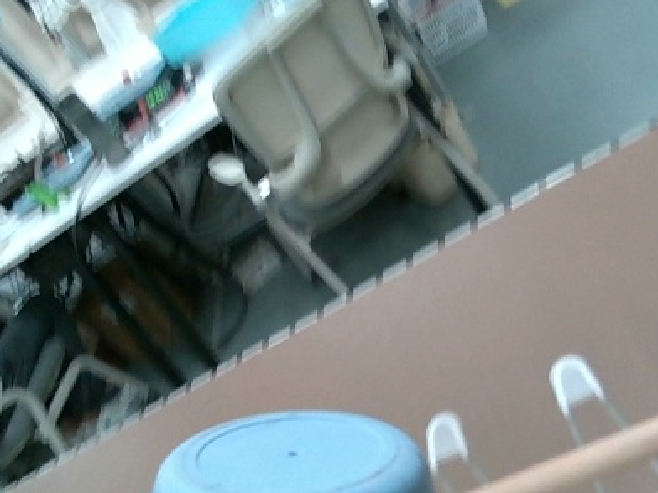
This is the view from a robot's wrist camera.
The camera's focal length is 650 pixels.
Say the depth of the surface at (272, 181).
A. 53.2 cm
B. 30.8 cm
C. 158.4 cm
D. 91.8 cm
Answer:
C
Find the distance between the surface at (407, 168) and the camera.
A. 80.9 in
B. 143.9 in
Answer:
A
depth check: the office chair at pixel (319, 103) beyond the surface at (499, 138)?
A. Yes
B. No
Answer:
B
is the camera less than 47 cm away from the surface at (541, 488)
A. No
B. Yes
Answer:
B
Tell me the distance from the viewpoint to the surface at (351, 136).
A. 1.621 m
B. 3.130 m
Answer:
A
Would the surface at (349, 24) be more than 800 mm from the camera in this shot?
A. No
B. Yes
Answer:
B
